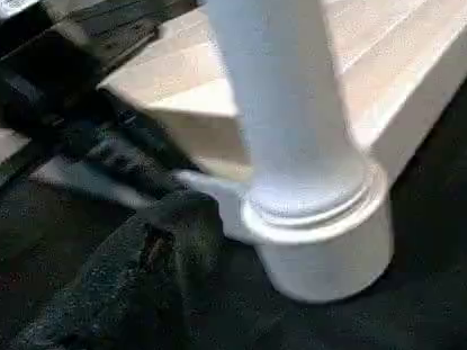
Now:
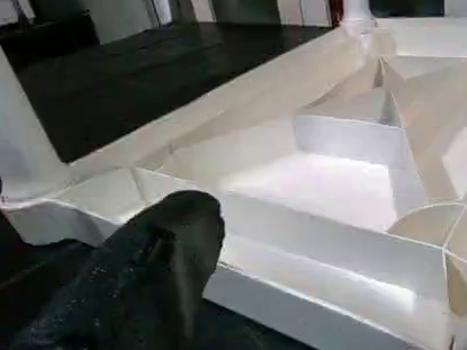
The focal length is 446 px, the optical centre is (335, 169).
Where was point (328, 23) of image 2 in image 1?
out of view
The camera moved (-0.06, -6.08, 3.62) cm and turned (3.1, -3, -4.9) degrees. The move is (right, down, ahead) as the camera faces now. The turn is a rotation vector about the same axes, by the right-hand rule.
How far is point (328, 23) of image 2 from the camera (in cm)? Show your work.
Match in image 1: out of view, so can't triangulate
Depth by eye ≈ 91.4 cm
